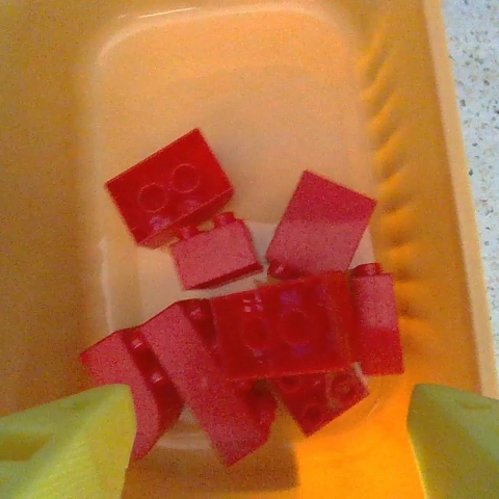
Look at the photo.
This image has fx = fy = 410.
how to center the jaws on the orange-yellow plastic tray near (450, 187)? left or right, up or down, how much
I need it in metres. -> 0.057 metres to the right and 0.035 metres up
How far in front of the end effector tip, along its axis, is the red bricks near (279, 333)? I need it in metres. -> about 0.049 metres
How far must the arm move sideways so the gripper is aligned with the red bricks near (279, 333)? I need it in metres. -> 0.004 metres to the right
what's the forward distance to the orange-yellow plastic tray near (450, 187) from the fingertips along the tool axis
I need it in metres. -> about 0.055 metres
